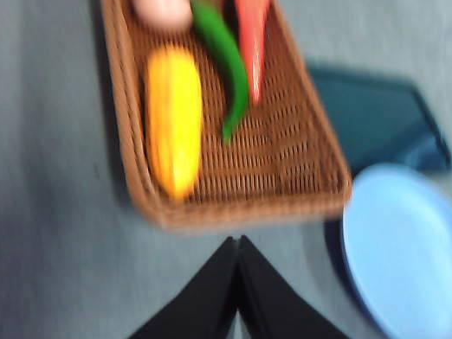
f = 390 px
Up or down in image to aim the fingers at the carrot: Up
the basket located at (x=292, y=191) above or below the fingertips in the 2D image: Above
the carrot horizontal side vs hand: Right
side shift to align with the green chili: Left 0.015 m
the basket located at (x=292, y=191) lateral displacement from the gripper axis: Right 0.049 m
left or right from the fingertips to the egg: Left
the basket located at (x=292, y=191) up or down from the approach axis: Down
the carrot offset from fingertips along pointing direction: 0.329 m
